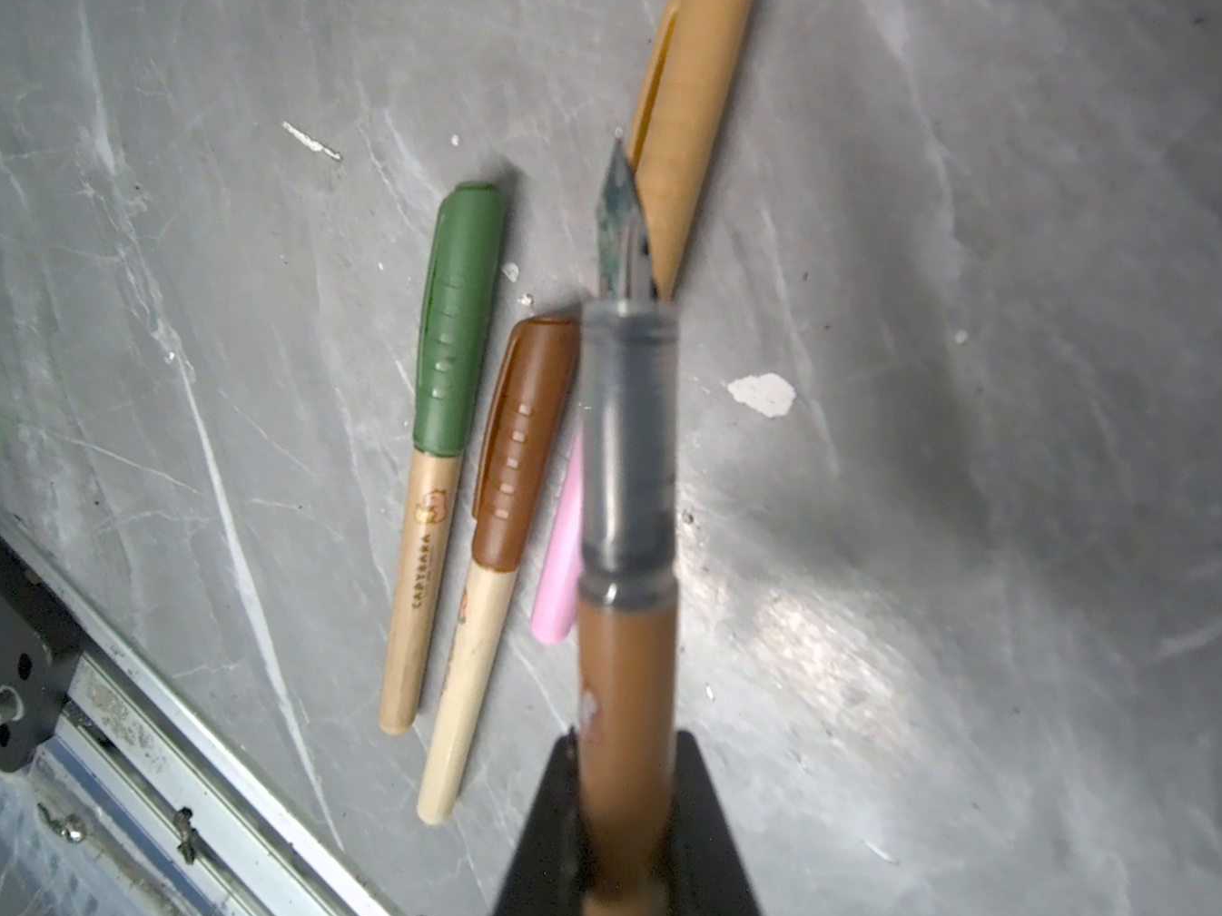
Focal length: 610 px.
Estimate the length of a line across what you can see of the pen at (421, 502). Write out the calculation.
True span ≈ 13.7 cm
Opposite edges: (383, 729), (477, 182)
Span in the image = sqrt((477 - 383)^2 + (729 - 182)^2) = 555 px
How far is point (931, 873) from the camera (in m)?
0.136
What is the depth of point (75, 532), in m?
0.209
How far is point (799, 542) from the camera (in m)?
0.132
